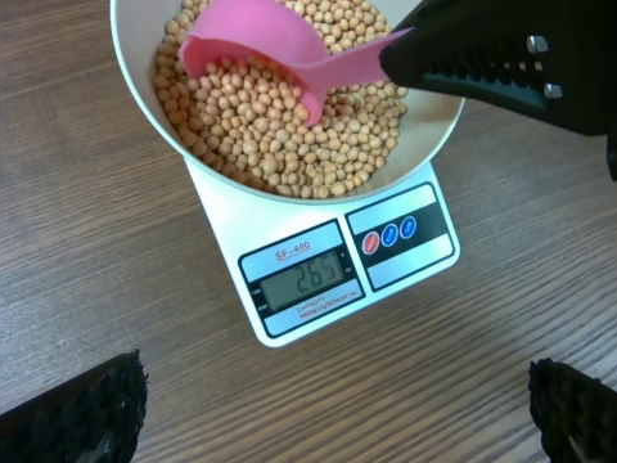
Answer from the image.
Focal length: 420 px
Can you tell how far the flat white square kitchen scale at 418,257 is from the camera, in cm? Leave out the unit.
28.1

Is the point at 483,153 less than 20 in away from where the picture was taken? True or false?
true

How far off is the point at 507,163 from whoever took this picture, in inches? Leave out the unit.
12.5

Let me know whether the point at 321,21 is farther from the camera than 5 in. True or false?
true

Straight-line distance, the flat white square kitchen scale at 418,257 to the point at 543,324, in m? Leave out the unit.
0.123

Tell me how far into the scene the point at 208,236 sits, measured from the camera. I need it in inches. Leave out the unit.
10.8

